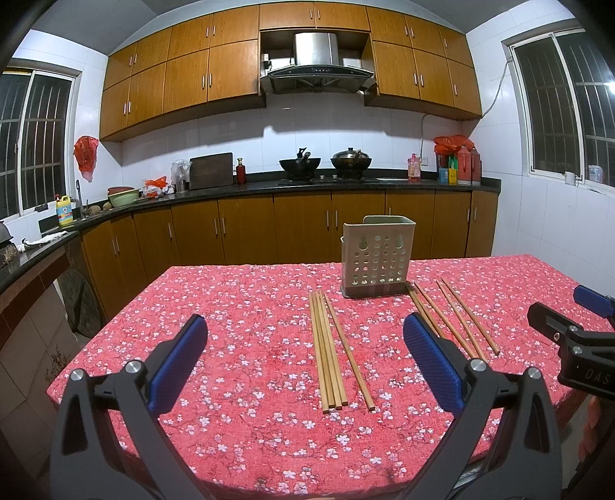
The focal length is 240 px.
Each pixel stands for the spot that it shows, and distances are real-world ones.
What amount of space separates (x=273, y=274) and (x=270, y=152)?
1.680 metres

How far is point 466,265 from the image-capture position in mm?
553

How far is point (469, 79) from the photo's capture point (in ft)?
4.536

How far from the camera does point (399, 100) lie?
1586 millimetres

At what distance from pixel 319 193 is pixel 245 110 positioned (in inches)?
44.37

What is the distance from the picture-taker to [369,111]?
1846mm

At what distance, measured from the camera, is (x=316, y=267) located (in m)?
0.581

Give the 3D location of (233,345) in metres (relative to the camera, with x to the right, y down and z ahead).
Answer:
(-0.107, 0.140, 0.317)

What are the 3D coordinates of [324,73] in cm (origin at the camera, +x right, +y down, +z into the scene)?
(13.0, -128.5, 135.9)

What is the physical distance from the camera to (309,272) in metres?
0.556

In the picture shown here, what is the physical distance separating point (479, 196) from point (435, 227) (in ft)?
1.751

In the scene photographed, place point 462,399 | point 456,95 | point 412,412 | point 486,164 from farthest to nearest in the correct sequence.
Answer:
1. point 486,164
2. point 456,95
3. point 412,412
4. point 462,399

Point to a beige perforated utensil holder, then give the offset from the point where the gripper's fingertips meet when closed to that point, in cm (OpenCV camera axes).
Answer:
(378,257), offset (12.9, -2.4, 28.5)

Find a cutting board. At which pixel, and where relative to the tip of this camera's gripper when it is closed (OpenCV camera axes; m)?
(211, 171), offset (-0.843, -0.739, 1.773)

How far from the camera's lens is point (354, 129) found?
74.71 inches

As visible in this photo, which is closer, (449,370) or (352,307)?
(449,370)

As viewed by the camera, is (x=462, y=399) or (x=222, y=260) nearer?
(x=462, y=399)

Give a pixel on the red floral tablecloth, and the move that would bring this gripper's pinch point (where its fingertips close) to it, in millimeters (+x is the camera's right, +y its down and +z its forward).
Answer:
(250,308), offset (-103, 70, 285)

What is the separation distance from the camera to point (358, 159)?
163.6 centimetres

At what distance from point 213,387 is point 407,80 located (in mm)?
2170

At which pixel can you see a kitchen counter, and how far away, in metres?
(346, 185), 1.499 metres
